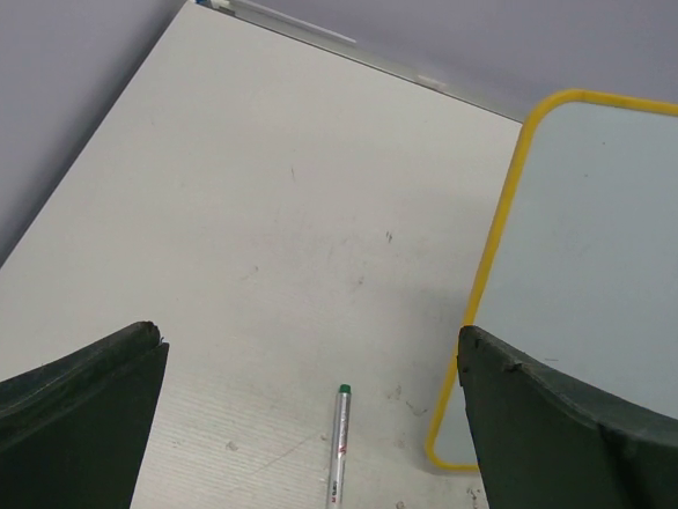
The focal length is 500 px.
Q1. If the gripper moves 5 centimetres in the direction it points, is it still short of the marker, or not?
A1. Yes

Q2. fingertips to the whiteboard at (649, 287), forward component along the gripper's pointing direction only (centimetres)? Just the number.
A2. 10.4

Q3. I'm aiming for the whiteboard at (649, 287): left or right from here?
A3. right

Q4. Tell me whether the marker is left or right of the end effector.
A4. right

